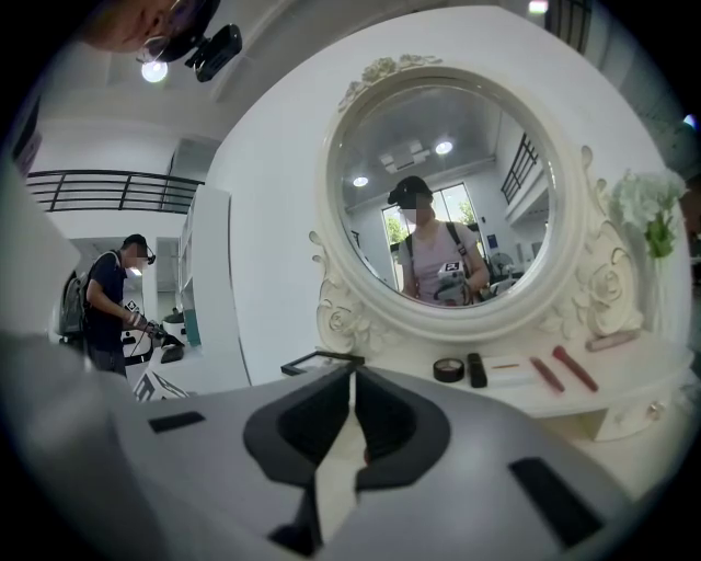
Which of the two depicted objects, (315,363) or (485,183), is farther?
(315,363)

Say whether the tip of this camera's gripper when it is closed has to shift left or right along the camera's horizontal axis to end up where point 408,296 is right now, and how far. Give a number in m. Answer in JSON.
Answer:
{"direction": "right", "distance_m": 0.109}

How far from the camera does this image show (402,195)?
0.308 metres

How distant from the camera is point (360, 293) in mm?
325

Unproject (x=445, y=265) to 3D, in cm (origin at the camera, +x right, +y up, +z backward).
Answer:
(16.3, 2.7, -26.8)

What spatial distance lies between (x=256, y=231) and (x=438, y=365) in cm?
83.0

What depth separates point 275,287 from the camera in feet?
1.969

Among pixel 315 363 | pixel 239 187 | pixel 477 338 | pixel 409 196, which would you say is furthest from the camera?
pixel 239 187

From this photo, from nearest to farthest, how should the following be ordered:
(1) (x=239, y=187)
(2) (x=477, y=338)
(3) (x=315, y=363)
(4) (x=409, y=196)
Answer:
(2) (x=477, y=338), (4) (x=409, y=196), (3) (x=315, y=363), (1) (x=239, y=187)

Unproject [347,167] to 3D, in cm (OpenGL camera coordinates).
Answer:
(-1.1, 28.9, -37.2)

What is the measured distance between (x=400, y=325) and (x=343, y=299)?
0.142m

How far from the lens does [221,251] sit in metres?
0.930

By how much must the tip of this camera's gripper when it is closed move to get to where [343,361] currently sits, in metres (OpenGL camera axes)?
(-0.012, -0.124, -0.238)

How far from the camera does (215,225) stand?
901 millimetres

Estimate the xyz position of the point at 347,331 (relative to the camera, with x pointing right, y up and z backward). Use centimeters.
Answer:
(-0.9, -10.8, -34.6)

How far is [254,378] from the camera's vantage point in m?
0.861

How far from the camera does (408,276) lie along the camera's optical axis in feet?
0.996

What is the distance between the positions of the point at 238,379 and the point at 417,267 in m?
1.252

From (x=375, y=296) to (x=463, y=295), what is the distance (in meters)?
0.156

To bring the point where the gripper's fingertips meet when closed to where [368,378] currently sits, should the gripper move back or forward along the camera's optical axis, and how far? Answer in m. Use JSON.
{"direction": "back", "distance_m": 0.019}

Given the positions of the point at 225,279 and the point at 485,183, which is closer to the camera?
the point at 485,183

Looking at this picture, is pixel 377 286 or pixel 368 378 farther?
pixel 377 286

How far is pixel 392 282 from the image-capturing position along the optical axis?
0.318 metres

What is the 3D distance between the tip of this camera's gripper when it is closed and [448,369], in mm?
198

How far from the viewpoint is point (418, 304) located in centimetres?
27.5

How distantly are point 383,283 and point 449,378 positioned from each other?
19.9 cm

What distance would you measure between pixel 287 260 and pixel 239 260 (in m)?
0.542
